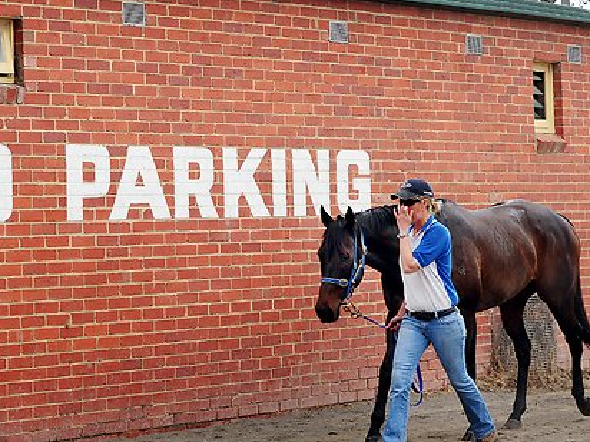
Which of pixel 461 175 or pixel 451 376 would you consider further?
pixel 461 175

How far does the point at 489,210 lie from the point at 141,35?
3.35m

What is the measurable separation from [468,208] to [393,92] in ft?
4.80

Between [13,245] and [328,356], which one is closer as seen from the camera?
[13,245]

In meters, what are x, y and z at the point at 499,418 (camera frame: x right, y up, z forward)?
(1.74, -1.68, 11.33)

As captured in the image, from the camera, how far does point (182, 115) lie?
35.6ft

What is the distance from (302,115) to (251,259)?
4.64ft

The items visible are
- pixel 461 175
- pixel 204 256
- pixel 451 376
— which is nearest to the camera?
pixel 451 376

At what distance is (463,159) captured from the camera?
42.9 feet

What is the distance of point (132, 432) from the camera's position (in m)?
10.4

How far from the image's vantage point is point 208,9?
11045 mm

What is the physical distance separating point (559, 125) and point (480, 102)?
134 cm

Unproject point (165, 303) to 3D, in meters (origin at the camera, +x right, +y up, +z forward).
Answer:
(-1.05, -0.67, 10.66)

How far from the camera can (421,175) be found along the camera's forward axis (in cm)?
1266

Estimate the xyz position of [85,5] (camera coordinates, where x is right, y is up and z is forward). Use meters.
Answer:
(-1.63, 1.68, 10.23)

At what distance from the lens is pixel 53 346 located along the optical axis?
9.96 m

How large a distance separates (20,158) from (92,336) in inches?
58.9

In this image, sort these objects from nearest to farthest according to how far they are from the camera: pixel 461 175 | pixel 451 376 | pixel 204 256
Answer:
pixel 451 376, pixel 204 256, pixel 461 175

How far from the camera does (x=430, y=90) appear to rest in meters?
12.8

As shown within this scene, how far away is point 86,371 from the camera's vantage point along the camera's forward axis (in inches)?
399

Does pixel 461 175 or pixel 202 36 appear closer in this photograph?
pixel 202 36

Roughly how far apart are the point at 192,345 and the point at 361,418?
1.62 meters

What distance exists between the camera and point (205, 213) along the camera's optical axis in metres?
11.0
